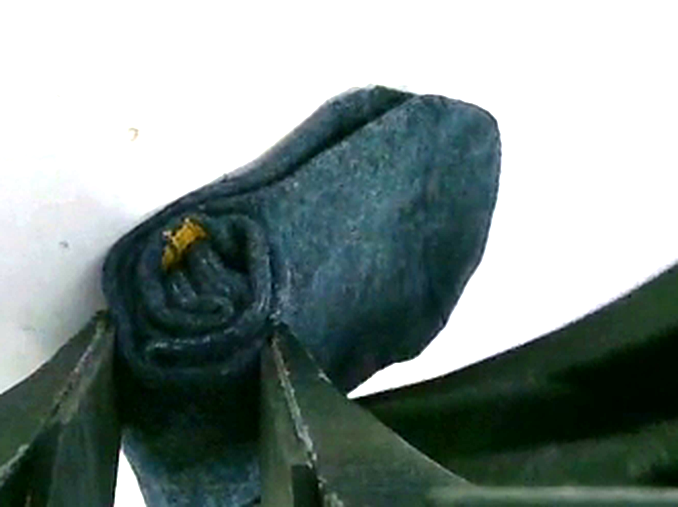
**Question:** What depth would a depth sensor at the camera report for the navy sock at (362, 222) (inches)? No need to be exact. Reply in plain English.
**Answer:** About 7 inches from the camera.

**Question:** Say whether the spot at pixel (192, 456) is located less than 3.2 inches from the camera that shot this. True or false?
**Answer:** false

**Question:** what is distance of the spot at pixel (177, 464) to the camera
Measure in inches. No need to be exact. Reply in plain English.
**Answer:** Maybe 6 inches.

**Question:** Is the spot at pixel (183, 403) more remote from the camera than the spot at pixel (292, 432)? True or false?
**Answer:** true

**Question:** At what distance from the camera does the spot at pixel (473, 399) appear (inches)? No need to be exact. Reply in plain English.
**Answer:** I'd estimate 7 inches.

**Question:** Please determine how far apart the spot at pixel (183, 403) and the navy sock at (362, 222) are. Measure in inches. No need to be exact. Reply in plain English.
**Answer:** Estimated: 2 inches.

